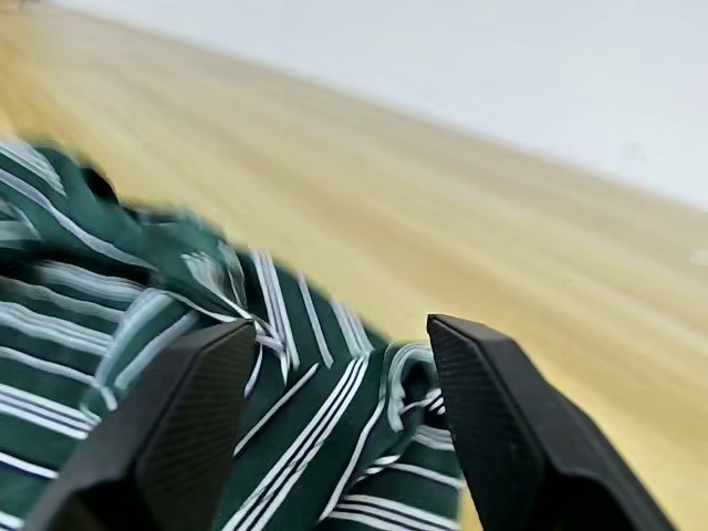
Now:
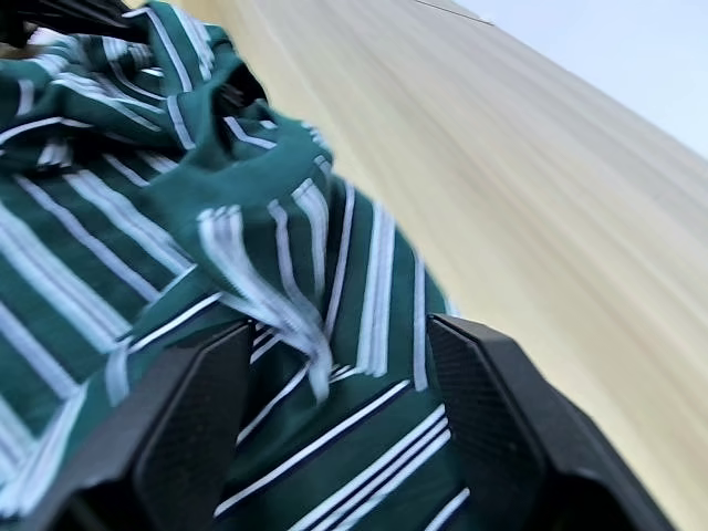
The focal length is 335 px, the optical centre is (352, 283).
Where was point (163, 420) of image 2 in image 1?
on the gripper
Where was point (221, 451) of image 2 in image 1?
on the gripper
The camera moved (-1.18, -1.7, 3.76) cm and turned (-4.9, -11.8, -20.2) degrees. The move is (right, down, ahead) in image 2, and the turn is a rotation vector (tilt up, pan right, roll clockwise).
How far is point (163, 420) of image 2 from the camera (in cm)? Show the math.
In image 1: it moves with the camera, so can't triangulate
Estimated depth ≈ 5.7 cm
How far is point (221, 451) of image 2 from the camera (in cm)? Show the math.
In image 1: it moves with the camera, so can't triangulate
Estimated depth ≈ 7.5 cm
